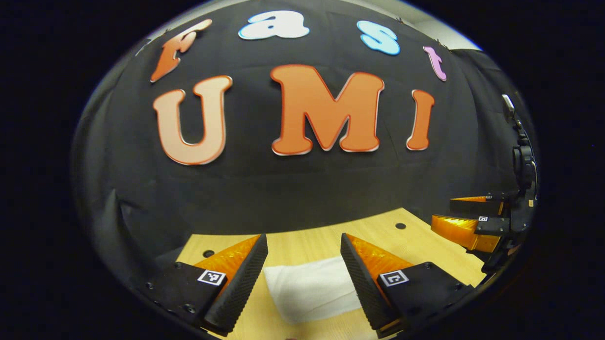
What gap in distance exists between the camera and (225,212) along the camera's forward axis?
0.44 m

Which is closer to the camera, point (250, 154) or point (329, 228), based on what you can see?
point (250, 154)

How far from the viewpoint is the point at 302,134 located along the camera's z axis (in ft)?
1.26

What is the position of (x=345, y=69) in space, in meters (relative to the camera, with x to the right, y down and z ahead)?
(0.119, -0.317, 0.338)

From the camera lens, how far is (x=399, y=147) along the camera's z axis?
45.3 cm

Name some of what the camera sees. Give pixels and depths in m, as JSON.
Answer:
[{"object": "wooden table", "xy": [413, 237], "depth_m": 0.398}, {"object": "white trousers", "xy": [312, 291], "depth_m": 0.262}]

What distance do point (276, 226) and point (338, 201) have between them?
0.23m

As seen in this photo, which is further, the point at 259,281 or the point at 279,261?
the point at 279,261

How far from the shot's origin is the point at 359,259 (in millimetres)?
89

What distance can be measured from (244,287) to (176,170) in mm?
459

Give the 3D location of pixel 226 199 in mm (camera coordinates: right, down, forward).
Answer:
(-230, 101, 428)

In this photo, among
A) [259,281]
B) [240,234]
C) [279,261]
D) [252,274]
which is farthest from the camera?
[240,234]

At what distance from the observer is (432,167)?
0.48 meters

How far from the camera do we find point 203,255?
0.36 meters

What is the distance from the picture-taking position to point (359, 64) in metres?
0.34

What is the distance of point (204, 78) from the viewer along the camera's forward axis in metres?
0.28

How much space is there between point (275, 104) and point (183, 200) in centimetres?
44.1

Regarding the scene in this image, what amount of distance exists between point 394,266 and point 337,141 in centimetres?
37.7
